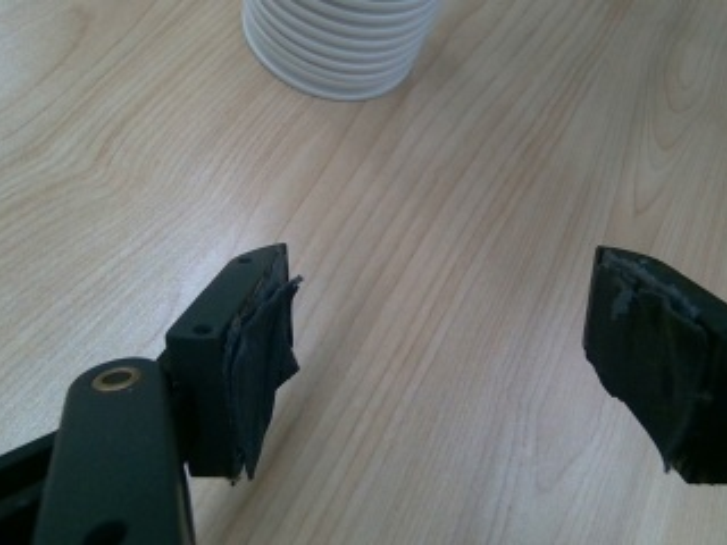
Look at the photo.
Prompt: How much more distant from the viewpoint is pixel 625,166 than pixel 341,80?
A. 3.1 cm B. 5.4 cm
Response: A. 3.1 cm

Prompt: How much more distant from the viewpoint is pixel 705,216 than pixel 603,412?
A. 3.3 cm B. 7.3 cm C. 2.2 cm D. 4.9 cm
Response: D. 4.9 cm

Prompt: How much more distant from the viewpoint is pixel 596,157 than pixel 135,80?
A. 3.8 cm B. 6.3 cm
Response: A. 3.8 cm

Prompt: What is the depth value of pixel 264,57?
A. 32.3 cm B. 19.2 cm
Response: B. 19.2 cm

Prompt: Measure pixel 705,216 to pixel 264,57, straight line.
A. 20.6 cm B. 12.5 cm
Response: A. 20.6 cm

Prompt: Estimate the distance that separates pixel 625,166 and pixel 341,80.
A. 13.4 cm B. 6.1 cm
Response: A. 13.4 cm

Prompt: how far apart pixel 596,157 and pixel 135,80
A. 19.0 cm B. 33.2 cm
Response: A. 19.0 cm

